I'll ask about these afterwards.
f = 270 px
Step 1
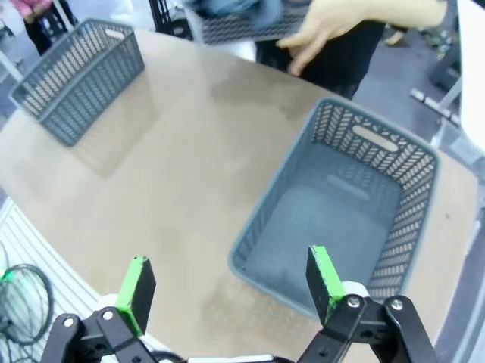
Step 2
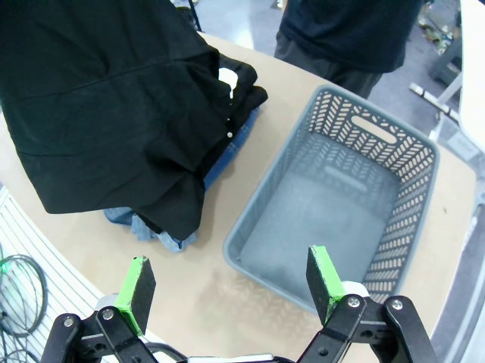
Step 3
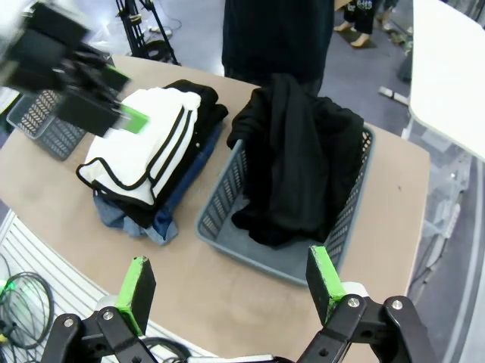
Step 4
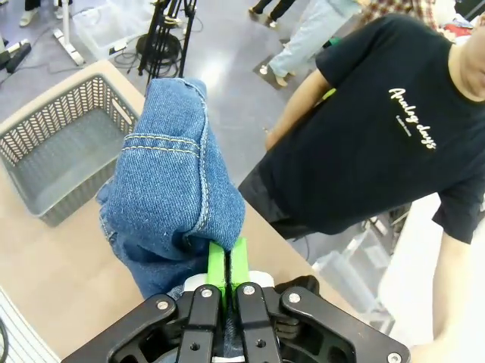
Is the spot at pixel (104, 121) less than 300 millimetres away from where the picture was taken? no
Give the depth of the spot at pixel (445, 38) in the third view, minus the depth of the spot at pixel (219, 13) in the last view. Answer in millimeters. -1483
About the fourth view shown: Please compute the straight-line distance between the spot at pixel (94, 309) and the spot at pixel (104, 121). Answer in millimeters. 455
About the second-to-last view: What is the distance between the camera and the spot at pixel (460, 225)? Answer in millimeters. 1359
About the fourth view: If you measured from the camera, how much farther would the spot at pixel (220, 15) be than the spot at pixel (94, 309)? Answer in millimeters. 1816
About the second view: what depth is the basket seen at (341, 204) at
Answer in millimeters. 453
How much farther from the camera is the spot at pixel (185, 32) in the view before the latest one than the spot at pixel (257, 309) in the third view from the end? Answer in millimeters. 1785
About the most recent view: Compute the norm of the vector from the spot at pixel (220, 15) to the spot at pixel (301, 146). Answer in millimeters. 2295
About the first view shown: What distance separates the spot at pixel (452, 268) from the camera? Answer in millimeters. 404
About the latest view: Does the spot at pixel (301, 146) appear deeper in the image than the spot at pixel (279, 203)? no
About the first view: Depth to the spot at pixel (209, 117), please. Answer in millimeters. 547
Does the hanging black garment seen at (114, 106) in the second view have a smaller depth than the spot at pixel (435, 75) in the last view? yes
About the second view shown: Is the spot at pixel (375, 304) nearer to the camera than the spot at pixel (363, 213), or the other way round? spot at pixel (375, 304)
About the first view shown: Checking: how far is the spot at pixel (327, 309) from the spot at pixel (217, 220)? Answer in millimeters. 374
